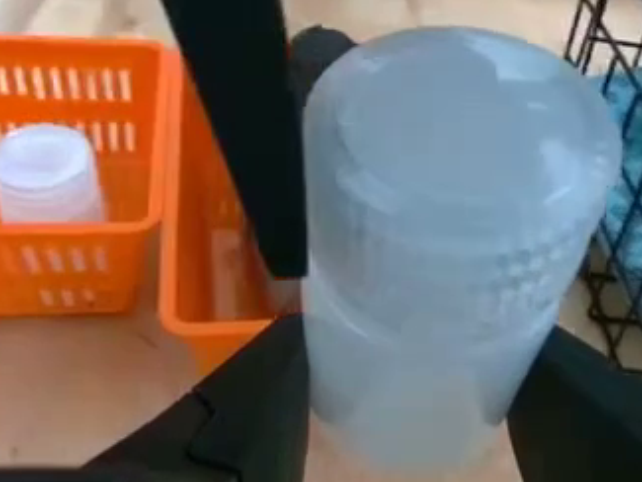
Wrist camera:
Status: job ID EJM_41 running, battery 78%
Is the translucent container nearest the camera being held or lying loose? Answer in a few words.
Held between the gripper's jaws
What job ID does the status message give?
The job ID is EJM_41.
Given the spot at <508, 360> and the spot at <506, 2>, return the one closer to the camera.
the spot at <508, 360>
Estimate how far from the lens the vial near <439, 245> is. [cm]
6.0 cm
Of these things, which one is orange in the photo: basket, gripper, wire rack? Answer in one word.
Basket
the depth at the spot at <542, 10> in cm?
47.6 cm
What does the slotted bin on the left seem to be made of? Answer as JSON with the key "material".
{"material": "plastic"}
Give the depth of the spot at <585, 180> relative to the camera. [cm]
6.1 cm
